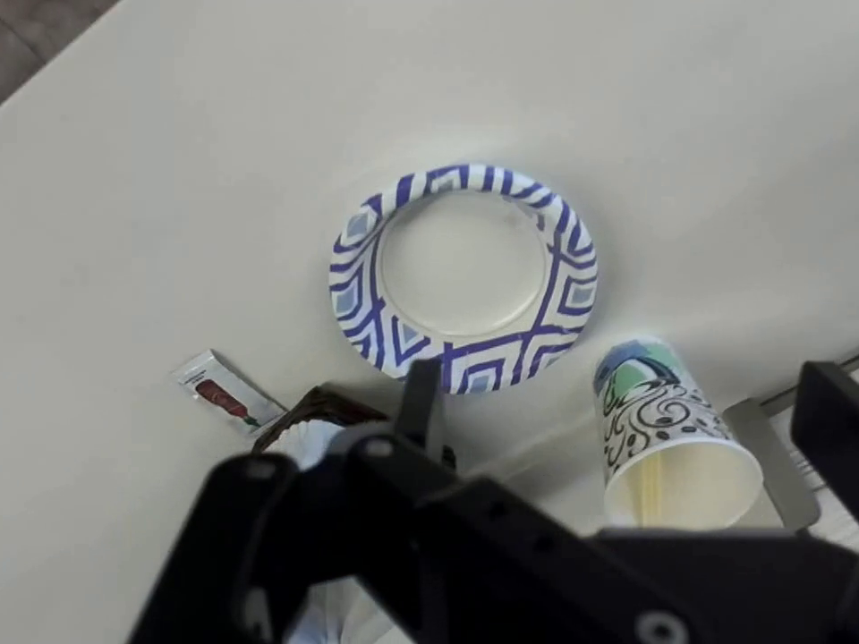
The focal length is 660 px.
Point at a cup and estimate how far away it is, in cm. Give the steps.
Position in the image: (665, 411)
Edge pixels: (602, 440), (730, 428)
Span in the image = √((730 − 602)² + (440 − 428)²) = 129 px
Physical span ≈ 7.1 cm
Distance = focal length × physical span / span in the image = 660 × 7.1 / 129 = 36.3 cm
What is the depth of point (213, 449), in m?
0.474
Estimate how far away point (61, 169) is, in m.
0.349
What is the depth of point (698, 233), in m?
0.398
